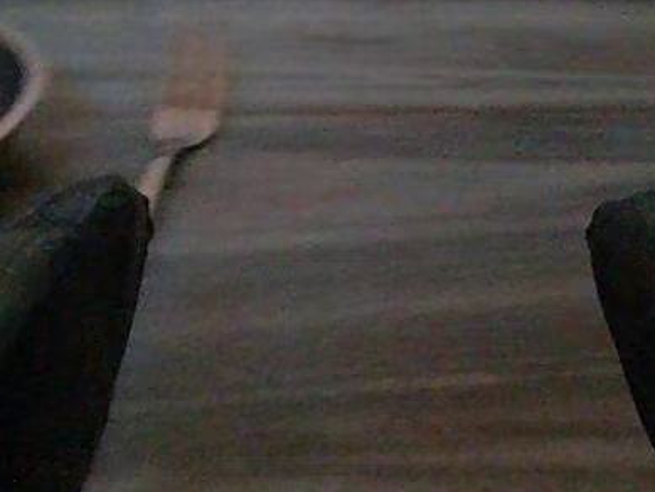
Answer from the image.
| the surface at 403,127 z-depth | 245 mm |
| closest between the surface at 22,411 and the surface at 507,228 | the surface at 22,411 |
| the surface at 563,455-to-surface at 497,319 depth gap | 29 mm |
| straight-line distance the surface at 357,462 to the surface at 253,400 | 26 mm |
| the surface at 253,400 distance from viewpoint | 150 mm |
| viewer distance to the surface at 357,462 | 139 mm |
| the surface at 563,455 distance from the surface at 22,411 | 110 mm |
